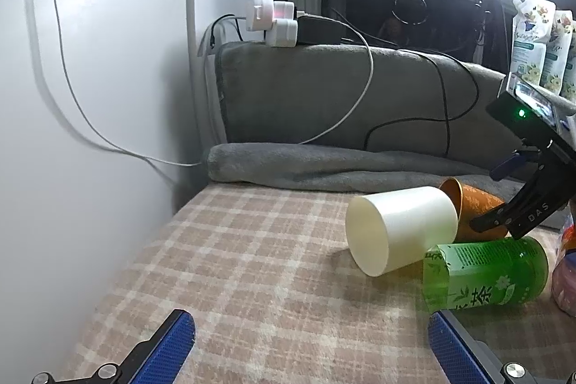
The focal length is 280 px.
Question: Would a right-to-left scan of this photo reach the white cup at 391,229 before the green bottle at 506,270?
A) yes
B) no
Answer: B

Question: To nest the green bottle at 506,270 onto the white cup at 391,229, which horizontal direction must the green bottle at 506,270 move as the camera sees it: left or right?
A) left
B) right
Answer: A

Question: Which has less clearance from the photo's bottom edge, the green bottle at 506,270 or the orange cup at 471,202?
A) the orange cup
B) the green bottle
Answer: B

